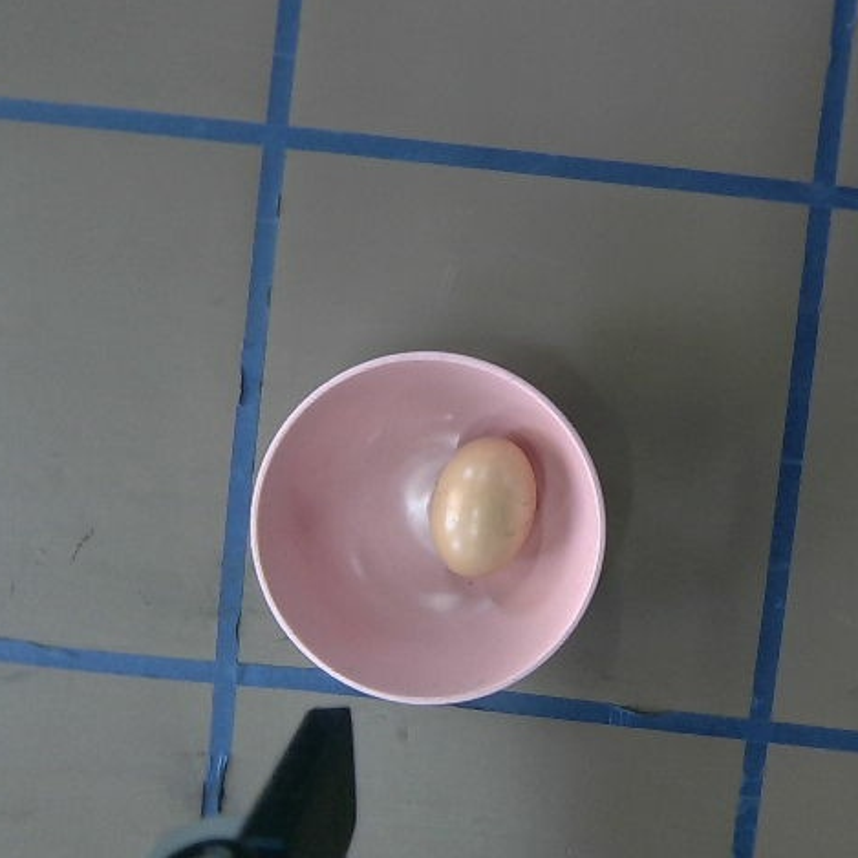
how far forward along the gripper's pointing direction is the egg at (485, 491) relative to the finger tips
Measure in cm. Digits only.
17.8
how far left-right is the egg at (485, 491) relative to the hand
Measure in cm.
left 3.5
